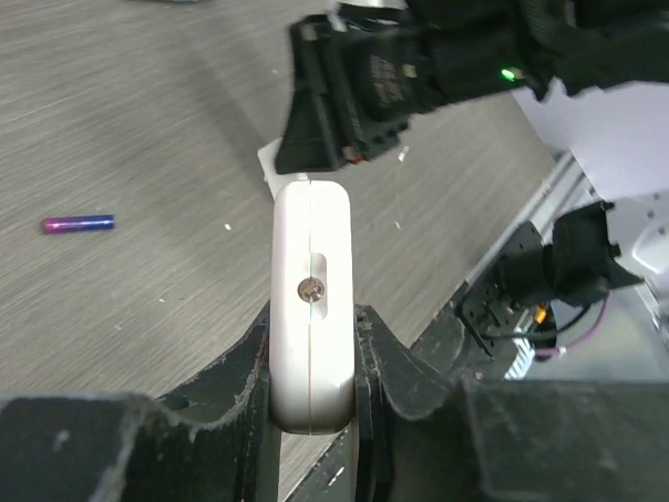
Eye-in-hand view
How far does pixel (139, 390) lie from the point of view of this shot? 12.5 in.
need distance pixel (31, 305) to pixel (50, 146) 4.4 in.
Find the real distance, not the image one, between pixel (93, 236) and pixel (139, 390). 4.3 in.
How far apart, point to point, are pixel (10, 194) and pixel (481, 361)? 17.5 in.
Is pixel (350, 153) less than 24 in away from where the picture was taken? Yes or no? Yes.
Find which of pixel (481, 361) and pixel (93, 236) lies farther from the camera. Pixel (481, 361).
